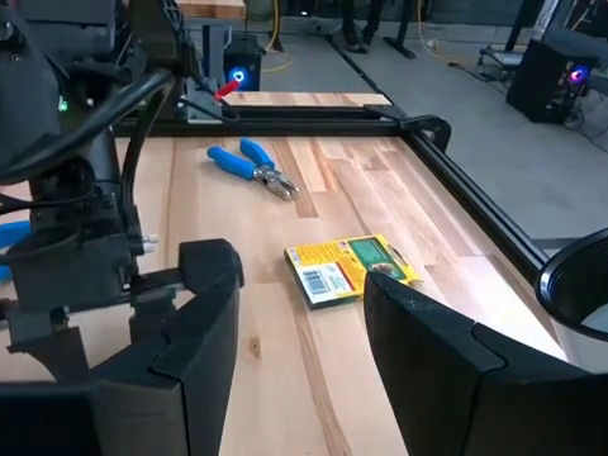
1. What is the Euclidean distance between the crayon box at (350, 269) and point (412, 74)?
Close to 372.1 cm.
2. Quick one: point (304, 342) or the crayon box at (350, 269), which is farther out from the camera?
The more distant is the crayon box at (350, 269).
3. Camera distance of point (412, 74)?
Estimated at 372.2 cm.
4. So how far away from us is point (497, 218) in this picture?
I'd estimate 48.8 cm.
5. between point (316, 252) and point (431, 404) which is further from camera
Point (316, 252) is deeper.
